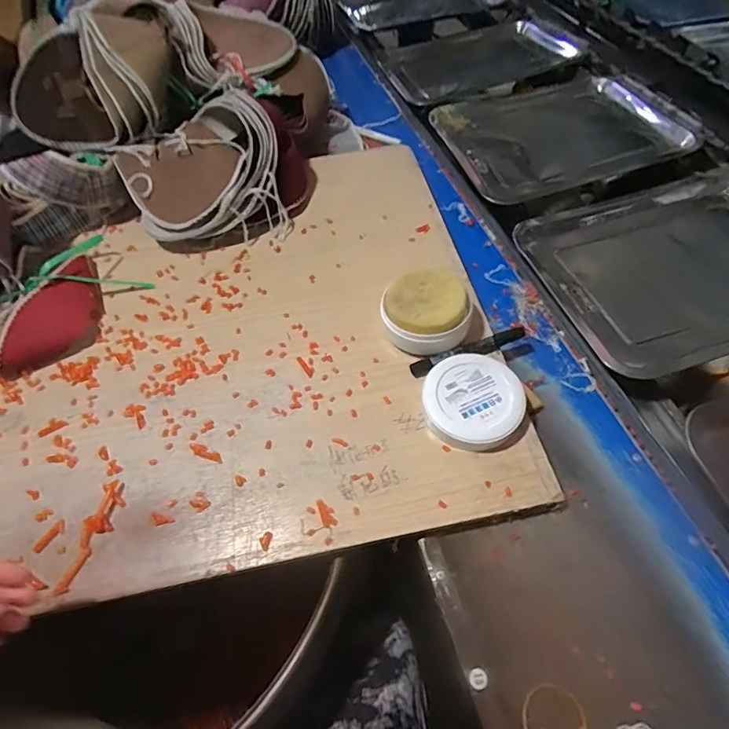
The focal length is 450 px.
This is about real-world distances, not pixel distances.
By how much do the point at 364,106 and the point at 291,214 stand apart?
0.404 m

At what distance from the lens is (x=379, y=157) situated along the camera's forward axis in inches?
28.66

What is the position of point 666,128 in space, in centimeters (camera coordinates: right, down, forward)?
(46.9, -36.6, 69.2)

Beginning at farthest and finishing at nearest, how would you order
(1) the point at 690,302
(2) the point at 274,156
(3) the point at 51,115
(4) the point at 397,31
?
(4) the point at 397,31 > (3) the point at 51,115 > (1) the point at 690,302 > (2) the point at 274,156

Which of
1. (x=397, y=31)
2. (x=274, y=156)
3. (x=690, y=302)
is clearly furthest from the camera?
(x=397, y=31)

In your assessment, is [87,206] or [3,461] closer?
[3,461]

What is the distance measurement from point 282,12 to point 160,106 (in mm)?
345

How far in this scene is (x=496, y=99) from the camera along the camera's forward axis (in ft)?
2.563

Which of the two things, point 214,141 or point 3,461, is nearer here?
point 3,461

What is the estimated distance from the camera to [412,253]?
0.604m

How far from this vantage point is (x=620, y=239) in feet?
2.018

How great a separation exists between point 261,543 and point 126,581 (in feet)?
0.408

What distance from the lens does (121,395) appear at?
1.682 feet

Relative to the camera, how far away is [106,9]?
64.1 cm

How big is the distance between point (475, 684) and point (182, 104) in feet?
2.849

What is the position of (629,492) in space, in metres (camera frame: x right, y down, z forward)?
(0.259, 0.125, 0.436)

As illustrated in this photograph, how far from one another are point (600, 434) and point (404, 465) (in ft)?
0.695

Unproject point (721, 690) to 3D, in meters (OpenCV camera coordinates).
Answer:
(0.277, 0.253, 0.346)

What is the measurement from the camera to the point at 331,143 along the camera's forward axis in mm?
771

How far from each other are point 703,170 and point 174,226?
29.20 inches

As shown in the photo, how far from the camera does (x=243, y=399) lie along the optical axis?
0.499 metres

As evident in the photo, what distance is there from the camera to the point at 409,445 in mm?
457

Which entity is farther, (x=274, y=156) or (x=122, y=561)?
(x=274, y=156)
